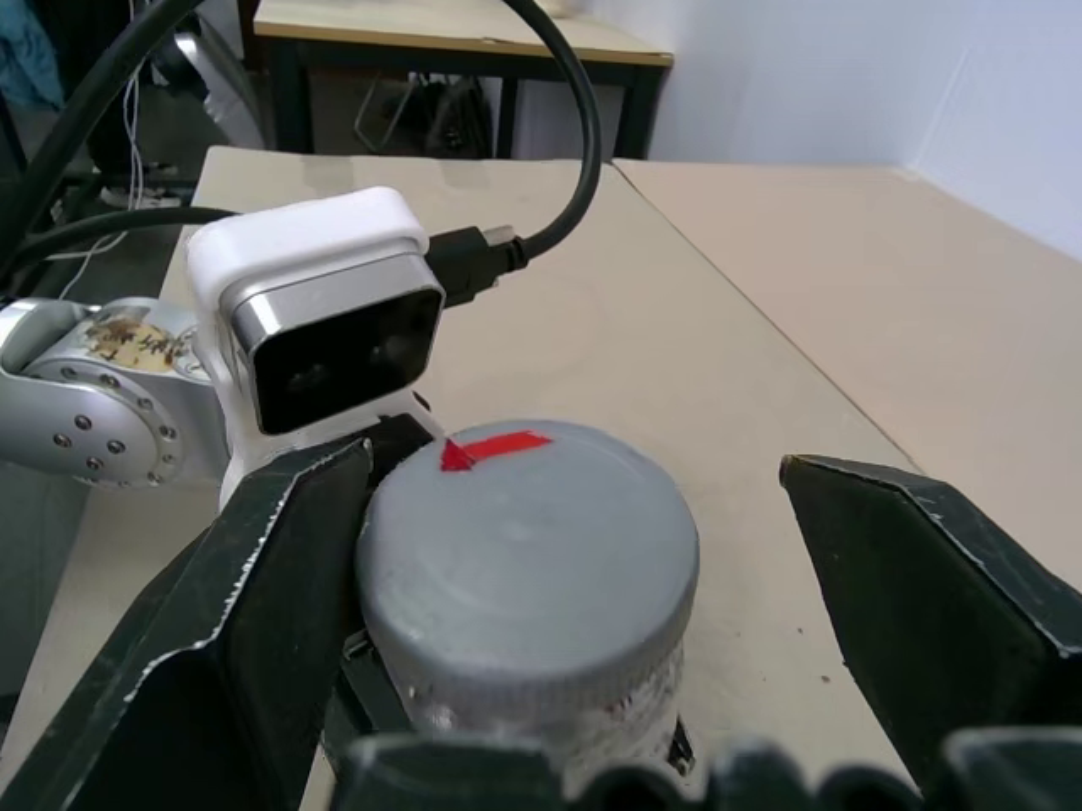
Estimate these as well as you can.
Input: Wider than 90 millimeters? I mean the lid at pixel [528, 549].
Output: No.
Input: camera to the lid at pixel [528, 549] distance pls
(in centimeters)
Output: Roughly 8.6 centimeters.
